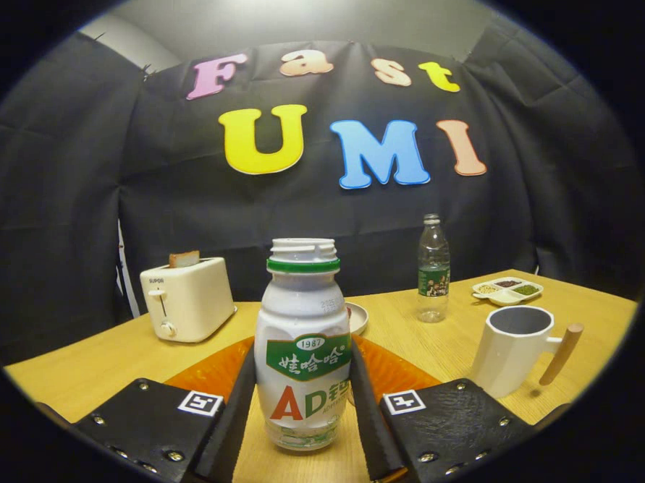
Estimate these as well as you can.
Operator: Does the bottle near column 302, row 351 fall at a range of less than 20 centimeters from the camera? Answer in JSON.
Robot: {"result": true}
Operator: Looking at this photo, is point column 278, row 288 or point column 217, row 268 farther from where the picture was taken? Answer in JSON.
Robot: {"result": "point column 217, row 268"}
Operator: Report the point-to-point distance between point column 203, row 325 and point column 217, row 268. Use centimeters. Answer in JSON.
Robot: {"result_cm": 15.8}
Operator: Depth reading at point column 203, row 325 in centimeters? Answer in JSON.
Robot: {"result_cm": 36.1}
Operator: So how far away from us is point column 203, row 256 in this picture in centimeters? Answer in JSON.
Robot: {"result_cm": 77.1}
